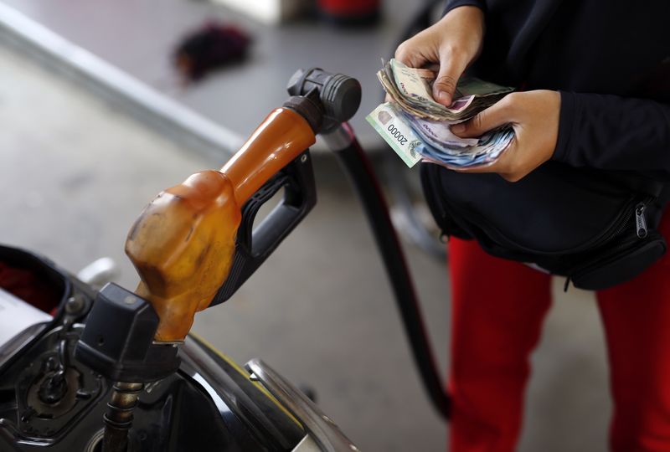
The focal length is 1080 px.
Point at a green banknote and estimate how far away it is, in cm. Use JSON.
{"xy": [396, 132], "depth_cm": 110.0}
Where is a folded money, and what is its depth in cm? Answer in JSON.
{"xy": [436, 120], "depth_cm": 109.3}
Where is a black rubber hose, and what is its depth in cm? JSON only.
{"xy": [394, 270], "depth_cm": 142.2}
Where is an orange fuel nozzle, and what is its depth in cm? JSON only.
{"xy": [206, 223], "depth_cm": 94.5}
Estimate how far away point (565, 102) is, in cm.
105.3
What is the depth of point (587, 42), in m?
1.082
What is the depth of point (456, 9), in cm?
117.1
